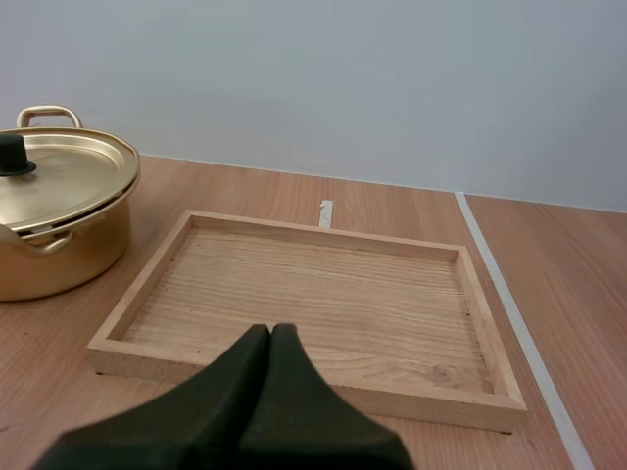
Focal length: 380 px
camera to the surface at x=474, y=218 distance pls about 43.2 centimeters
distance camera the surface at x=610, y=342 about 29.6 centimeters
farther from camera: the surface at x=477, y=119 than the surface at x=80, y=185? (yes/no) yes
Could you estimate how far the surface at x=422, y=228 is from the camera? about 40.5 centimeters
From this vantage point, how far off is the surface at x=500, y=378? about 23.4 centimeters
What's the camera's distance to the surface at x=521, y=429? about 23.1 centimeters
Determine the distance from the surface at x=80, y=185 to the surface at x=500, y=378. about 32.0 centimeters
